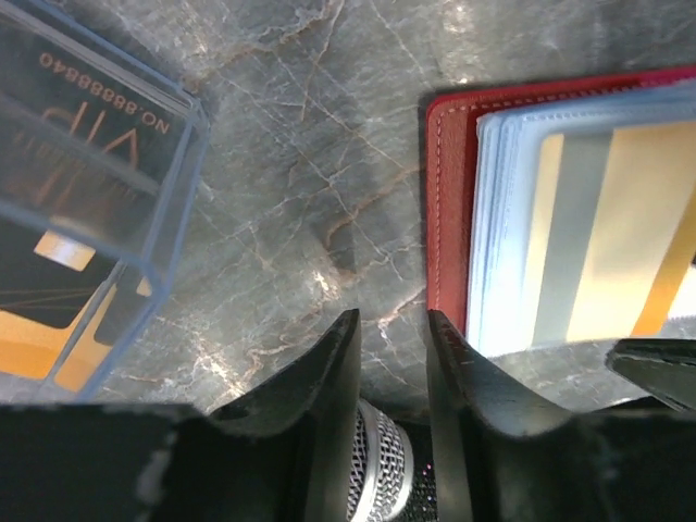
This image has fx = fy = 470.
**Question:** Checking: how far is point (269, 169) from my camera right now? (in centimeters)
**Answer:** 13 cm

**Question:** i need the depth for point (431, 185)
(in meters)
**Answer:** 0.14 m

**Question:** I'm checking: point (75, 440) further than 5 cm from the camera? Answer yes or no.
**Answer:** no

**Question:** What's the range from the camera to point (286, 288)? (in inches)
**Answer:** 6 in

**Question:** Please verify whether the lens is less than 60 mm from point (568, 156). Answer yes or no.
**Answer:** no

